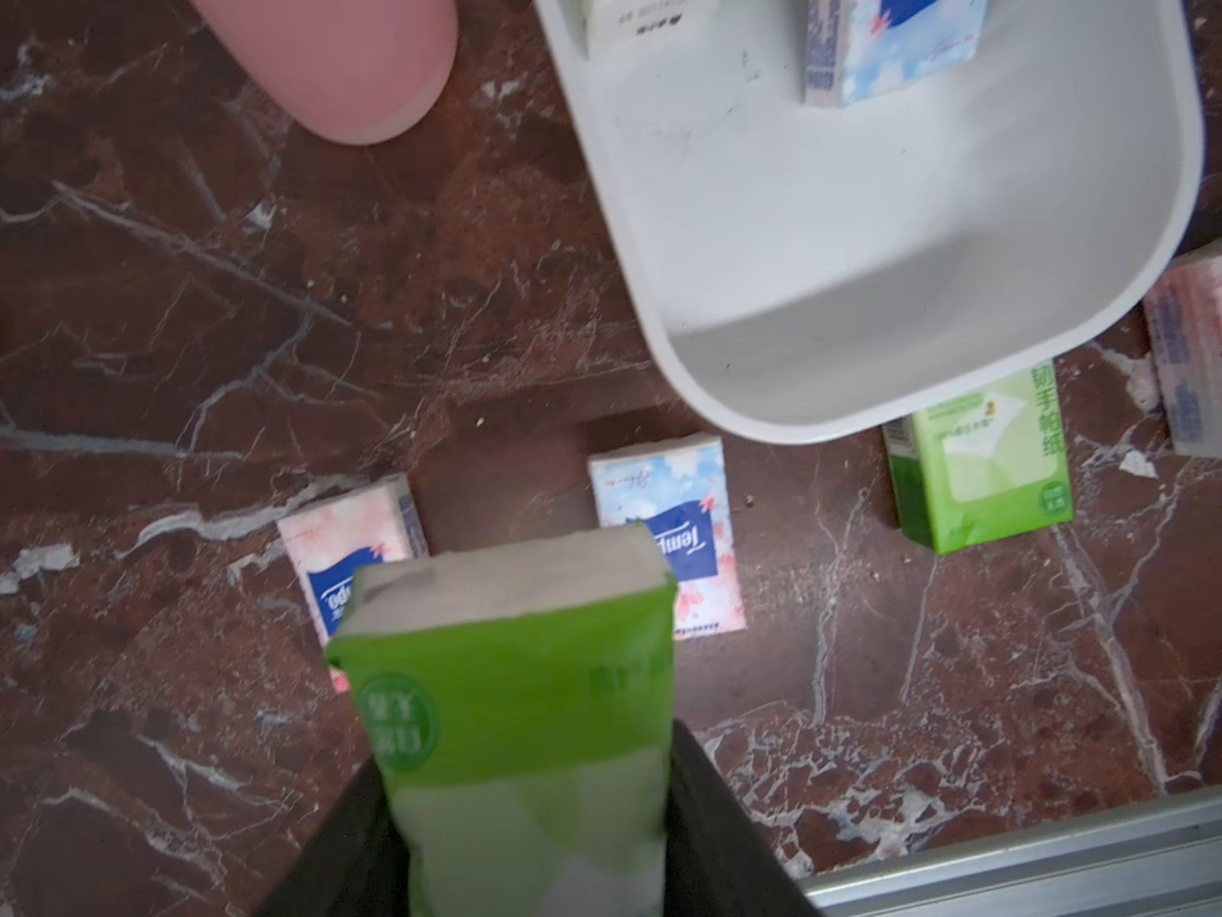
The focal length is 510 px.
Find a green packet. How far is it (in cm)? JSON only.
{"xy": [501, 654], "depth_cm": 6.6}
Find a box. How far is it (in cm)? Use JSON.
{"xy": [664, 482], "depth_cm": 19.9}
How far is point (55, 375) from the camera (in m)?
0.23
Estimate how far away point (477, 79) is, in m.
0.21
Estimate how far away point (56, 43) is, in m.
0.21
